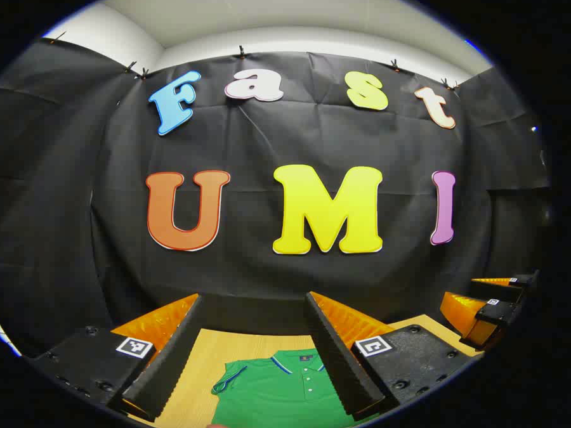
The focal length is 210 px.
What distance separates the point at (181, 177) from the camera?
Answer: Around 0.584 meters.
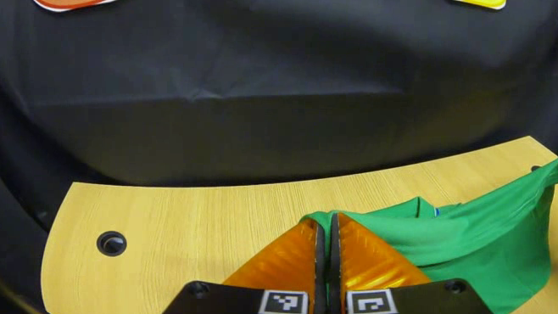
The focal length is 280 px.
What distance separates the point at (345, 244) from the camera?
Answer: Around 0.117 meters.
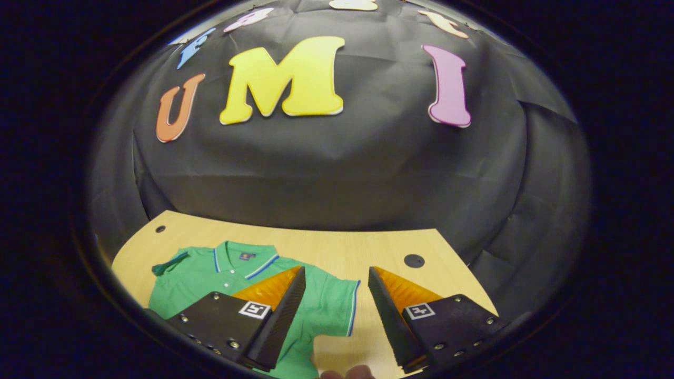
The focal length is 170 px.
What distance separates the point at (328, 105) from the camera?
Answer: Around 0.349 meters.
